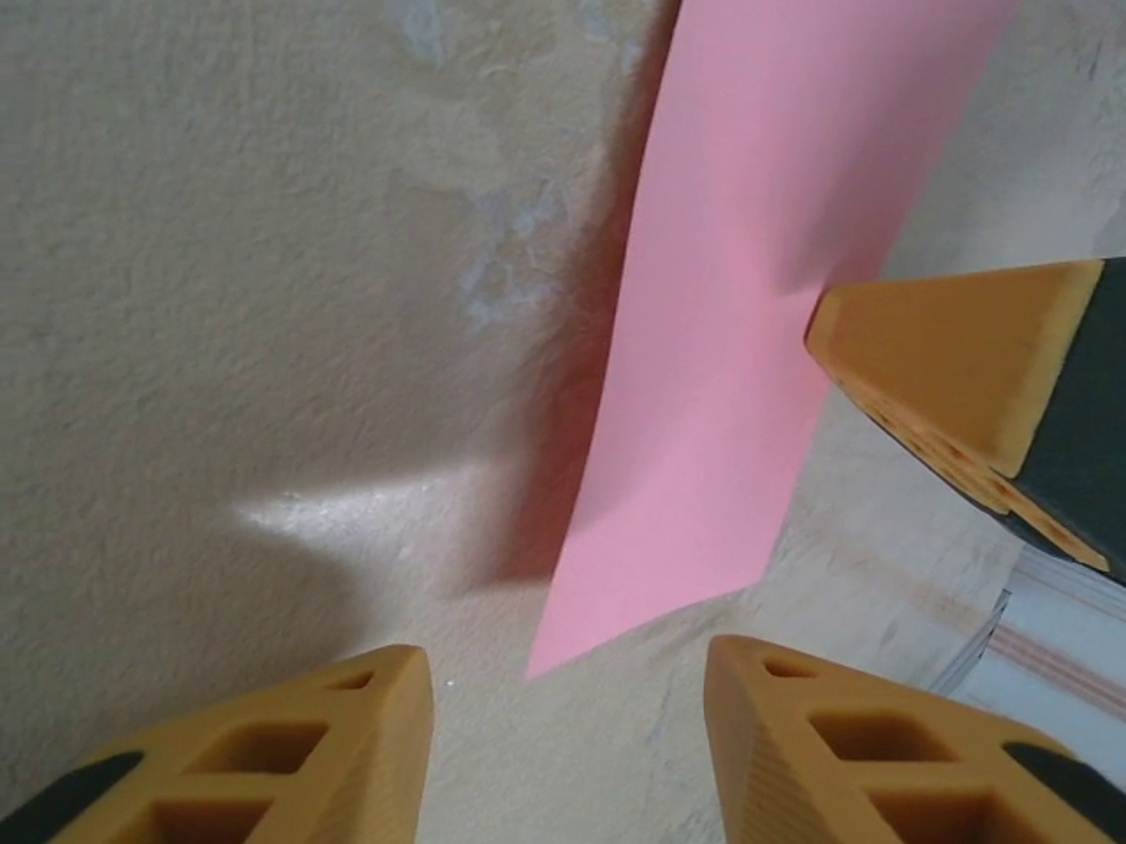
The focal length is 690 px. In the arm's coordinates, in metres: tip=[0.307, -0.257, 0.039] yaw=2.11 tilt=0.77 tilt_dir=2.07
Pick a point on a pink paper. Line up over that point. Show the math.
Pink paper: at (806, 113)
Where the gripper would land: (462, 586)
Error right in the image ≈ 0.078 m
Error up in the image ≈ 0.065 m
Image right, in the arm's axes = (cos(yaw), sin(yaw)) = (cos(2.11), sin(2.11)) = (-0.513, 0.858)
Image up, in the arm's axes = (-sin(yaw), cos(yaw)) = (-0.858, -0.513)
Move = error right · image right + error up · image up = 0.078 · (-0.513, 0.858) + 0.065 · (-0.858, -0.513) = (-0.096, 0.034) m
New position = tip + move = (0.307, -0.257) + (-0.096, 0.034) = (0.211, -0.223) m
Distance to move = √((-0.096)² + 0.034²) = 0.102 m
Lined up to begin with (within 0.02 m)? 0.102 ≥ 0.02, so no
